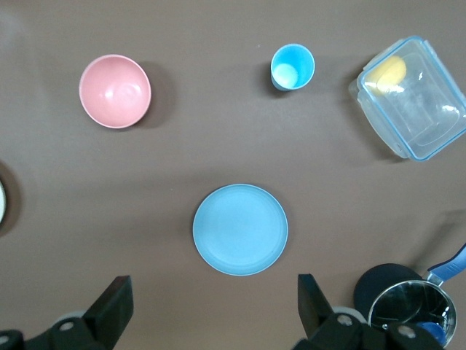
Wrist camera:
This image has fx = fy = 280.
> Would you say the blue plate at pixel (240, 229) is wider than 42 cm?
No
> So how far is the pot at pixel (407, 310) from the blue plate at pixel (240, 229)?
39.8 cm
